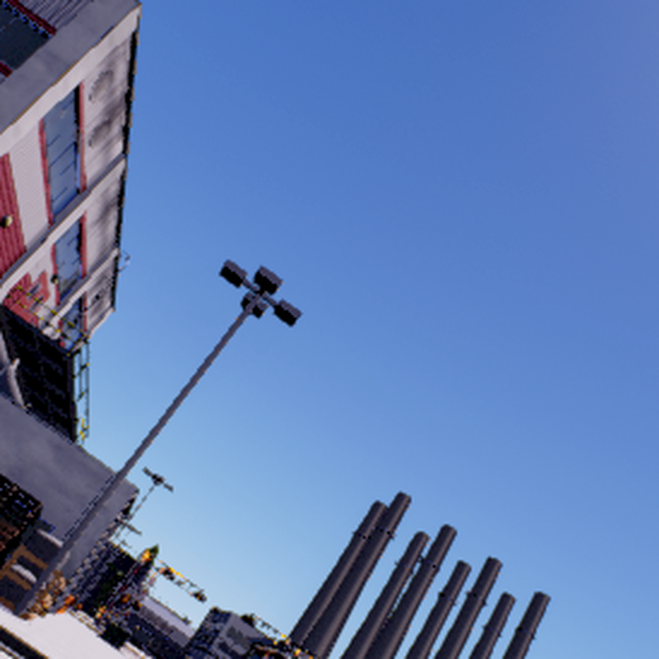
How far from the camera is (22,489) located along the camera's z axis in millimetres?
22746

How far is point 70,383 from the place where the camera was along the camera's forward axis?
31.6 meters

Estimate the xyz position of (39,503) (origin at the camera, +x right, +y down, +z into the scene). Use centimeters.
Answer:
(-879, 532, 2278)

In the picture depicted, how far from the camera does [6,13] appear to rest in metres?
21.5

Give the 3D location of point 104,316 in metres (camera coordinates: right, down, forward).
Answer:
(-12.91, -0.63, 43.71)

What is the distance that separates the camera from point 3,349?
31.9 meters

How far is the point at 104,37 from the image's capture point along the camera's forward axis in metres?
21.8

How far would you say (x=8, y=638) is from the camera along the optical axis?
483 inches

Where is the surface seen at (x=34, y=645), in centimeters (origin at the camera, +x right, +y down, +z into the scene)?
(-497, 534, 1255)

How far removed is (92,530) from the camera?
2475 centimetres

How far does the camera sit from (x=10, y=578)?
674 inches

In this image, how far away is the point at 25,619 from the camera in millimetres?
16905
